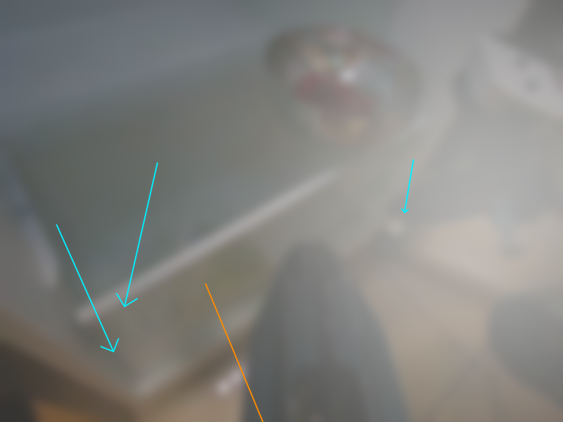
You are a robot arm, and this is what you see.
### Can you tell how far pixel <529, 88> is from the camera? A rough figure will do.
Looks like 18 cm.

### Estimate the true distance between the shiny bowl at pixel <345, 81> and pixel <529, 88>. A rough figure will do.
Just about 26 cm.

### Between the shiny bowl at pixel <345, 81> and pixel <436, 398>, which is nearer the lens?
Looks like the shiny bowl at pixel <345, 81>.

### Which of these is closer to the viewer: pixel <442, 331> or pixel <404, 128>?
The closer one is pixel <404, 128>.

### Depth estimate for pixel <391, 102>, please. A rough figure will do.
Roughly 40 cm from the viewpoint.

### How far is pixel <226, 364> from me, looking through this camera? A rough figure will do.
59 cm.

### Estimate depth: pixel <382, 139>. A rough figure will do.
About 37 cm.

